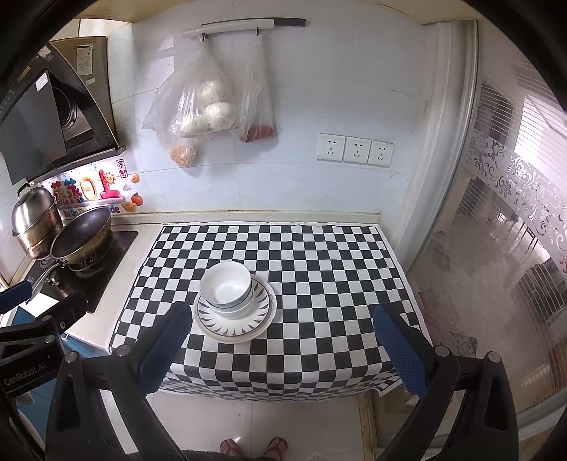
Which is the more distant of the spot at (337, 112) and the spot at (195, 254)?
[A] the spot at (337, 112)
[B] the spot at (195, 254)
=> B
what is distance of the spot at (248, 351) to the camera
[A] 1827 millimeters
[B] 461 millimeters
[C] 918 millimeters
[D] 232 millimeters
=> B
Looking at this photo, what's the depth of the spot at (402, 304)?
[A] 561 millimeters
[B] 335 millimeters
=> A
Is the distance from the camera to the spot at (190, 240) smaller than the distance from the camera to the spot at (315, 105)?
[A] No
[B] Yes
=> A
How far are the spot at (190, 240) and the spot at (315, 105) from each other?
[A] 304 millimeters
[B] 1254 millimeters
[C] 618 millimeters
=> C
